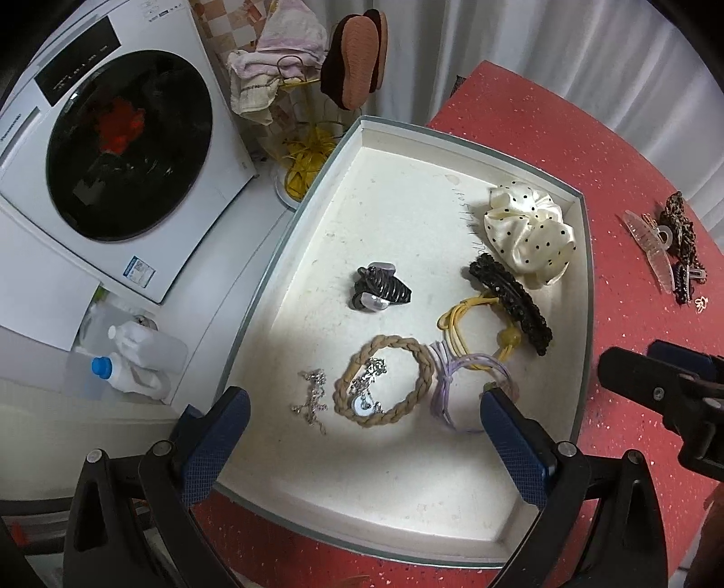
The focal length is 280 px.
What distance separates the black barrette at x=511, y=306 from the camera? Answer: approximately 16.5 centimeters
How far off is the point at x=515, y=438 from the black barrette at x=511, y=306? Answer: approximately 10.9 centimeters
Length of the straight line joining the polka-dot scrunchie at x=528, y=229 and the white tray at x=407, y=140? Answer: approximately 12.7 centimeters
which of the polka-dot scrunchie at x=528, y=229 and the white tray at x=407, y=140 does the camera see from farther away Answer: the white tray
If I'm looking through this camera, how far away is the point at x=485, y=185? Answer: approximately 21.0 centimeters
Given the point at x=358, y=528 and the point at x=369, y=234, return the one closer to the camera. Answer: the point at x=358, y=528
I'm checking: the point at x=220, y=225 further than 35 centimeters from the camera? Reply YES or NO. Answer: YES
